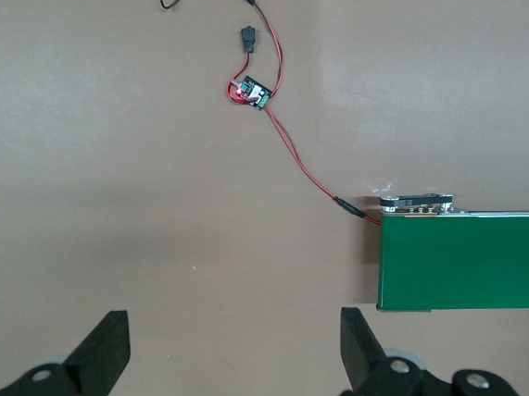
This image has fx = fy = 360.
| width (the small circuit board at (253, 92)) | 4.8 cm |
